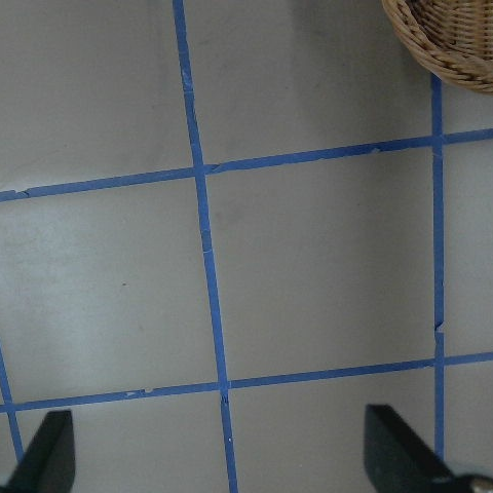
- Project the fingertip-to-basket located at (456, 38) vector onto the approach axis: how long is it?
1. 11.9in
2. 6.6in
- 1. 11.9in
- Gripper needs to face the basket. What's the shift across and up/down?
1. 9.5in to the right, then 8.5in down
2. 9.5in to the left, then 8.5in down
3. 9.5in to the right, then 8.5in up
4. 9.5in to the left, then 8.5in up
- 3. 9.5in to the right, then 8.5in up
